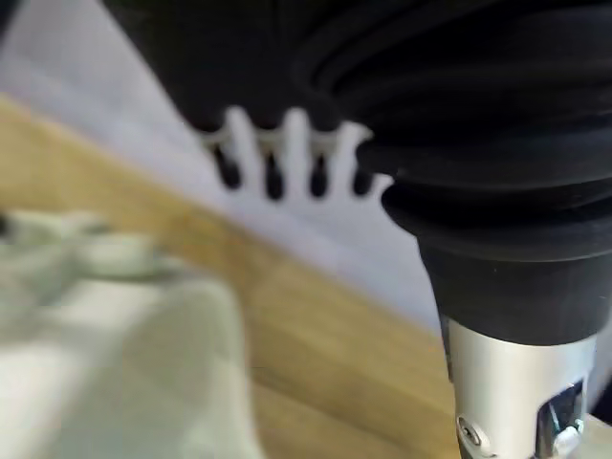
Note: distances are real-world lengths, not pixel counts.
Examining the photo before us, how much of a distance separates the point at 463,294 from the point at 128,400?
0.585 ft

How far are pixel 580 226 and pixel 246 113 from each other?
9.4 cm

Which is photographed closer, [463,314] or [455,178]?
[455,178]

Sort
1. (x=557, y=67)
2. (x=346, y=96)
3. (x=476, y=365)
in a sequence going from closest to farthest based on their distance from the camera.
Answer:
(x=557, y=67) → (x=346, y=96) → (x=476, y=365)

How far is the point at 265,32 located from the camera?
0.221 ft

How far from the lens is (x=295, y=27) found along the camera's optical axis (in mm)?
62

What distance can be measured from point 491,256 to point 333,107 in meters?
0.057

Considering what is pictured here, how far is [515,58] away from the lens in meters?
0.049

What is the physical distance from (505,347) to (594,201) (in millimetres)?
48

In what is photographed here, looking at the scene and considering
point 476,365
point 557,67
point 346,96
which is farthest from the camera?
point 476,365

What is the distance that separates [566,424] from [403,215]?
92mm

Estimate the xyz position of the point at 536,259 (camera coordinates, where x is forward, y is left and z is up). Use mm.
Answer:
(65, -49, -3)

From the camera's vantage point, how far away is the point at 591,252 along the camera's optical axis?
2.55 inches

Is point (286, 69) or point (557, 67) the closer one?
point (557, 67)

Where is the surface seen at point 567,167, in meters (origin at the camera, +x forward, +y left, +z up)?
(0.054, -0.046, 0.014)

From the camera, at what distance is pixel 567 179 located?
56 millimetres

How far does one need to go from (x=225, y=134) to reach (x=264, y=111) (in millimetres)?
27

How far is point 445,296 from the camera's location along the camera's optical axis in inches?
3.72

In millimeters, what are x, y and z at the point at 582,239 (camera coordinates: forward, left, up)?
(62, -56, 1)

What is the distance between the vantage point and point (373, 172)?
0.076 meters

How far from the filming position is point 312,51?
0.210 feet

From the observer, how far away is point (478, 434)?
0.111m
